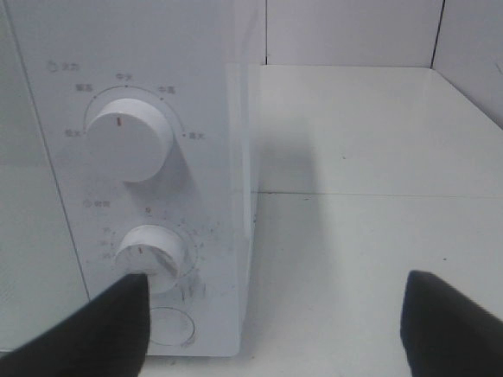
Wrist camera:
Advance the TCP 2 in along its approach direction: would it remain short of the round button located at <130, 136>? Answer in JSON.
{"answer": true}
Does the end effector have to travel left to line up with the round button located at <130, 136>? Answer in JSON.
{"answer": true}
